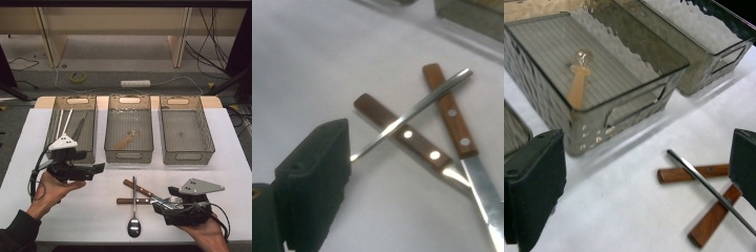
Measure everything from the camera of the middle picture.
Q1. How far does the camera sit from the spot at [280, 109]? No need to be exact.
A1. 27 cm.

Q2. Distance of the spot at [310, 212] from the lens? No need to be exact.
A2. 7 cm.

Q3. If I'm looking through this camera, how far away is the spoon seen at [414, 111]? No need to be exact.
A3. 20 cm.

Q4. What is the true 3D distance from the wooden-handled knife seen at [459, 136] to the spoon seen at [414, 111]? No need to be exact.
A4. 4 cm.

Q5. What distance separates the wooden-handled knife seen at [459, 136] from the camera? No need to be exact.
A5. 18 cm.

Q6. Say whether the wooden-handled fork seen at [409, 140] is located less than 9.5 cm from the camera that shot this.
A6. No.

